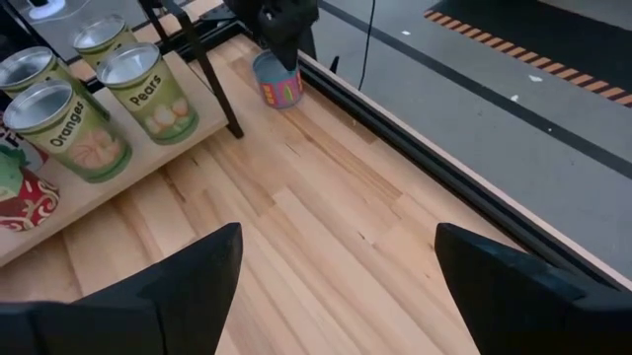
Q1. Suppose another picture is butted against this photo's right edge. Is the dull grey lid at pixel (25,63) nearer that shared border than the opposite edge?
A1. no

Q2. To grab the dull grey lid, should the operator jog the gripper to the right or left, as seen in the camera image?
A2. left

